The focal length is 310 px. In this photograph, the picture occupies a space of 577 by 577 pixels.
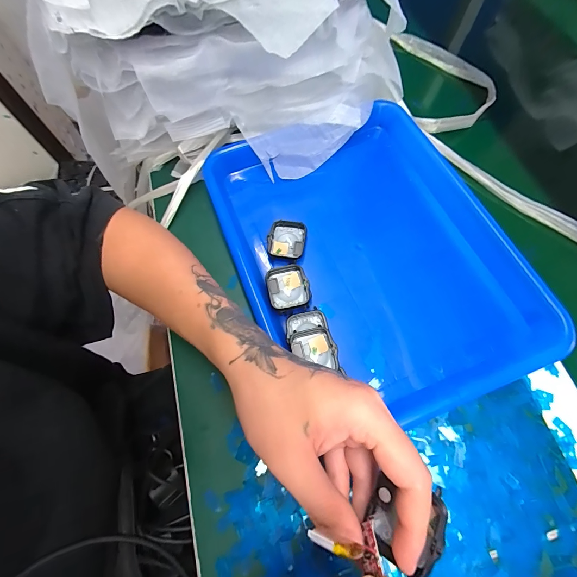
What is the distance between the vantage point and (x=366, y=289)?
1.051 ft

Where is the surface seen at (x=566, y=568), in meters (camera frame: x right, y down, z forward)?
(0.202, 0.203, 0.223)

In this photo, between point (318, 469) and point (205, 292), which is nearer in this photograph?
point (318, 469)

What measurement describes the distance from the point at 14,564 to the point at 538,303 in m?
0.447

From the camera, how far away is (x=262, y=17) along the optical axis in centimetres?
27.1

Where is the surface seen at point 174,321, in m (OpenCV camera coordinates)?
(-0.087, 0.025, 0.235)

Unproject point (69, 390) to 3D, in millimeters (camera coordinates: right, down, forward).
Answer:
(-206, 96, 289)

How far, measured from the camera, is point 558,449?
25.1 cm

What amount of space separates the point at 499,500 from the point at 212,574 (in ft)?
0.741

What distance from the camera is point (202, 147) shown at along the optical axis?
1.149ft

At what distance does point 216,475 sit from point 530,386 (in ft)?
0.923

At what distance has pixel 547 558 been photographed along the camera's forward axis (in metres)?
0.225

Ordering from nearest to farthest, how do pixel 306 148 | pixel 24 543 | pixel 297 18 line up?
1. pixel 24 543
2. pixel 297 18
3. pixel 306 148

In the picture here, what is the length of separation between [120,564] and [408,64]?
1.031m

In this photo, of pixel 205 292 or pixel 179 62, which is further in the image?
pixel 179 62

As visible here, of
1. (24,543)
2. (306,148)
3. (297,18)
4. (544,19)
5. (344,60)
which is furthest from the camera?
(544,19)

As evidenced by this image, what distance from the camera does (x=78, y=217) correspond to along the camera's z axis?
259mm

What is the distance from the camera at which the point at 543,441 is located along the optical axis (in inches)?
9.99

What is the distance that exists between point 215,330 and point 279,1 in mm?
283

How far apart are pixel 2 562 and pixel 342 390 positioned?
263mm

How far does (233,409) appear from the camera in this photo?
27.2 cm

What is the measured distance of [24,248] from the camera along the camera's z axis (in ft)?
0.764

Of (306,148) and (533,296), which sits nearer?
(533,296)
